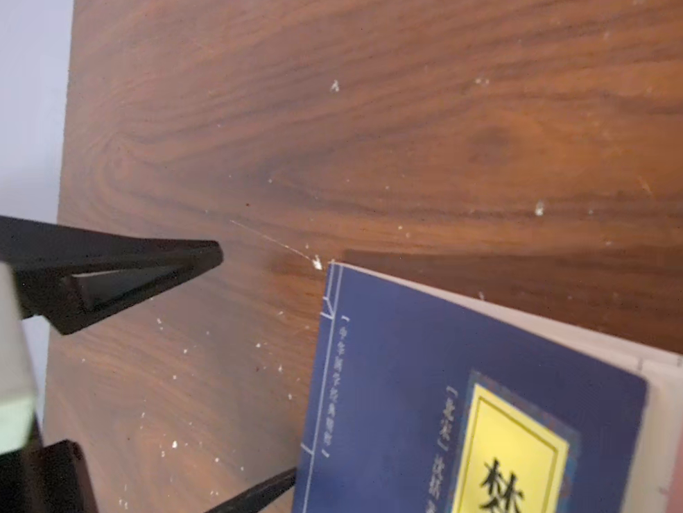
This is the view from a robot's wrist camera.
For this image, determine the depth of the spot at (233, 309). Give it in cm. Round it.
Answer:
24 centimeters
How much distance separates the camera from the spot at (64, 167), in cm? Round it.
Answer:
55 centimeters
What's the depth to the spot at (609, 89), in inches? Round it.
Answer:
5 inches
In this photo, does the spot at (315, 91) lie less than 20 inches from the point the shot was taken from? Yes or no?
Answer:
Yes
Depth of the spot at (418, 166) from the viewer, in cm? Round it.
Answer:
16 centimeters
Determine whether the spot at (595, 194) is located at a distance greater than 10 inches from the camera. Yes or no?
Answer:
No
